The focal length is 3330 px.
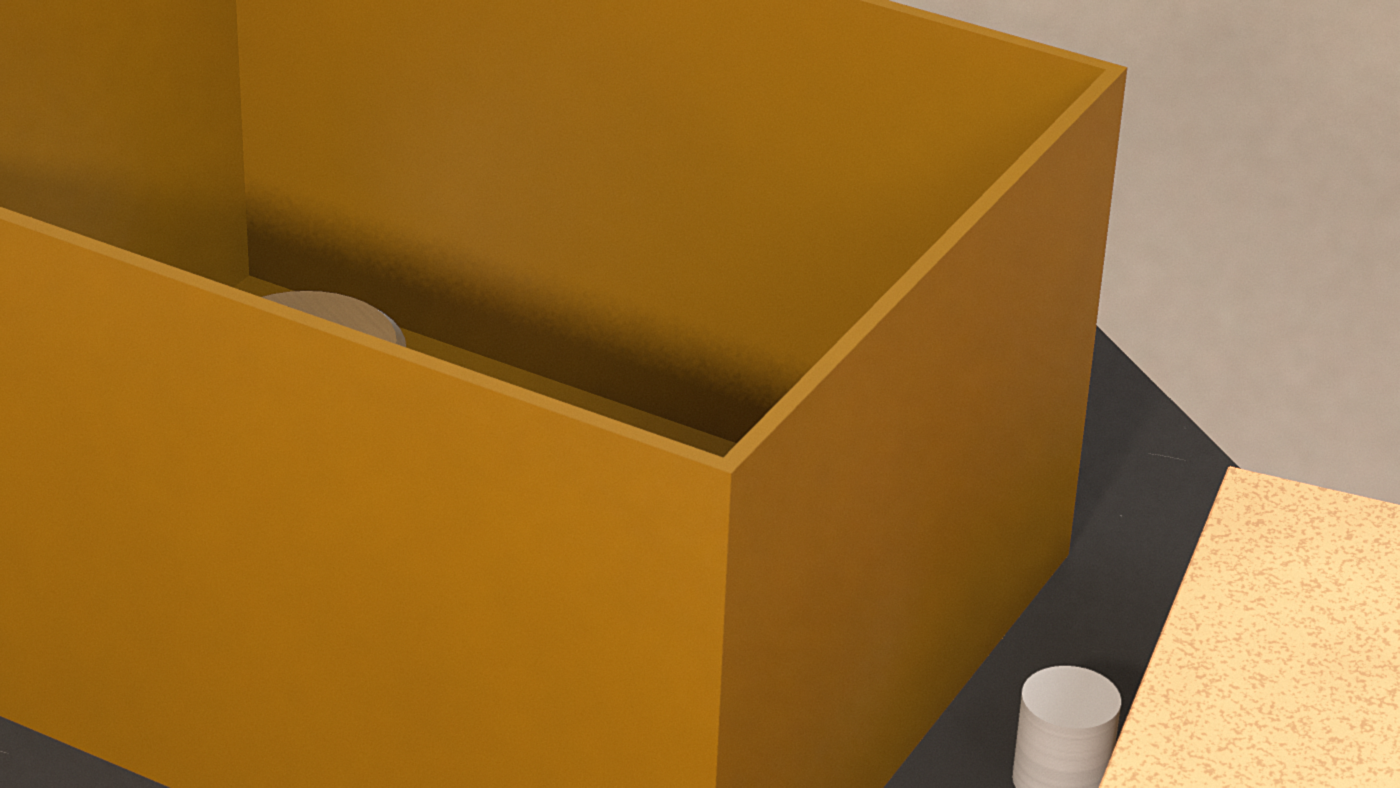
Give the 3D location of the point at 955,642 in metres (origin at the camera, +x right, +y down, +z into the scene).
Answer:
(0.094, 0.092, 1.232)

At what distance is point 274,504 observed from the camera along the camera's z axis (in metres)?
1.093

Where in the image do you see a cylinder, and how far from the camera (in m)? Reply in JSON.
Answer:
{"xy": [1065, 729], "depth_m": 1.179}

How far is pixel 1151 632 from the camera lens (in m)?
1.289

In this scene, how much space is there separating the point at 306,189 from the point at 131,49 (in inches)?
4.70

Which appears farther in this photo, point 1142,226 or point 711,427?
point 1142,226

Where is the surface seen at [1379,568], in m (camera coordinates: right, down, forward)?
(0.238, 0.061, 1.168)

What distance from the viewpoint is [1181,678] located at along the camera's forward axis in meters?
1.113

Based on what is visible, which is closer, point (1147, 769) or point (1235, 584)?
point (1147, 769)

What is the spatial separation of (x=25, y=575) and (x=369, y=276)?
30.3cm

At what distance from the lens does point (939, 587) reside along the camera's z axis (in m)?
1.195

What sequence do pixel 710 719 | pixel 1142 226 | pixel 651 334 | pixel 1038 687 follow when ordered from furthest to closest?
pixel 1142 226 > pixel 651 334 > pixel 1038 687 > pixel 710 719

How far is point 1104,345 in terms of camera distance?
1.458 m

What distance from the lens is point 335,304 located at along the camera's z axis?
1394 mm

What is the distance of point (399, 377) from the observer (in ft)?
3.399

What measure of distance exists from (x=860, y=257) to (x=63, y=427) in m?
0.335

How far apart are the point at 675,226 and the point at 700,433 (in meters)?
0.096

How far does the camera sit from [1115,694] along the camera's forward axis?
47.04 inches
